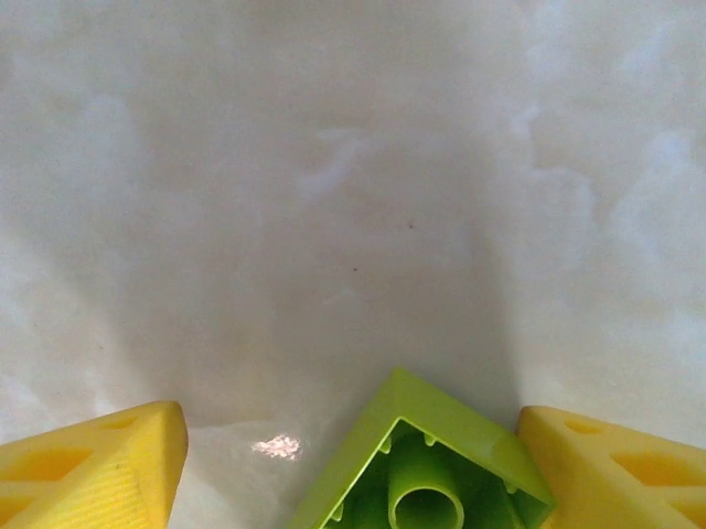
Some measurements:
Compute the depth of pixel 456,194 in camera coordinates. 8.7 centimetres.
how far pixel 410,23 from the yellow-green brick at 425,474 8.4 centimetres.
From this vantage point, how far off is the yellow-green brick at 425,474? 7.9 centimetres.
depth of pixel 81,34 8.8 centimetres.
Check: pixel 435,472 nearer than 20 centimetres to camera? Yes.
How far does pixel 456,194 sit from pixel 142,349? 7.8 centimetres.
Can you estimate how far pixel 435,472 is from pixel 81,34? 11.1 centimetres.
